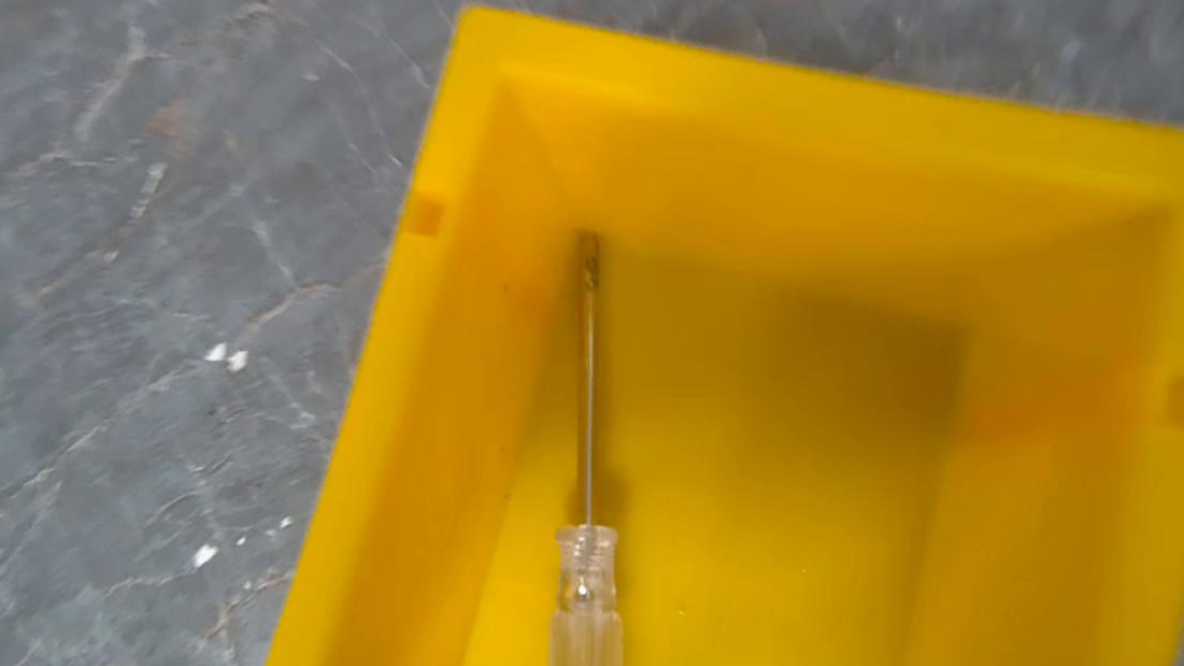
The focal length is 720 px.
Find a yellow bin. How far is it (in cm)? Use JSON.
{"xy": [849, 615], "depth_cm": 16.6}
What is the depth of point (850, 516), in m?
0.169
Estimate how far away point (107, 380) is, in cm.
21.6
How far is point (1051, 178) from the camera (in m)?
0.102
